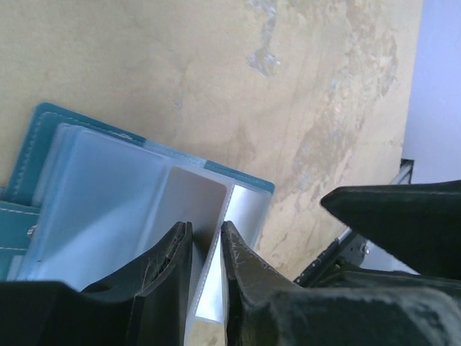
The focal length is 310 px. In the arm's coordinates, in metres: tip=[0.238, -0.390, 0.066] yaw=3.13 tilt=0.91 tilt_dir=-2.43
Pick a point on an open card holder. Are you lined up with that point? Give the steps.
Open card holder: at (92, 195)
Where the gripper would land, going straight down: (162, 207)
Gap right in the image ≈ -0.034 m
Gap up in the image ≈ 0.013 m
Image right, in the arm's axes = (cos(yaw), sin(yaw)) = (cos(3.13), sin(3.13)) = (-1.000, 0.012)
Image up, in the arm's axes = (-sin(yaw), cos(yaw)) = (-0.012, -1.000)
Move = gap right × image right + gap up × image up = -0.034 × (-1.000, 0.012) + 0.013 × (-0.012, -1.000) = (0.034, -0.013) m
Target = tip + move = (0.238, -0.390) + (0.034, -0.013) = (0.272, -0.403) m
Length of the move = √(0.034² + (-0.013)²) = 0.036 m
Lined up (within 0.02 m)? 0.036 ≥ 0.02, so no
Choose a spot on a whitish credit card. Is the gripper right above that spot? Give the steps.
Whitish credit card: at (199, 198)
Where the gripper would land, going straight down: (162, 207)
Gap right in the image ≈ 0.001 m
Gap up in the image ≈ 0.013 m
Image right, in the arm's axes = (cos(yaw), sin(yaw)) = (cos(3.13), sin(3.13)) = (-1.000, 0.012)
Image up, in the arm's axes = (-sin(yaw), cos(yaw)) = (-0.012, -1.000)
Move = gap right × image right + gap up × image up = 0.001 × (-1.000, 0.012) + 0.013 × (-0.012, -1.000) = (-0.001, -0.013) m
Target = tip + move = (0.238, -0.390) + (-0.001, -0.013) = (0.237, -0.403) m
Length of the move = √((-0.001)² + (-0.013)²) = 0.013 m
Lined up (within 0.02 m)? 0.013 < 0.02, so yes
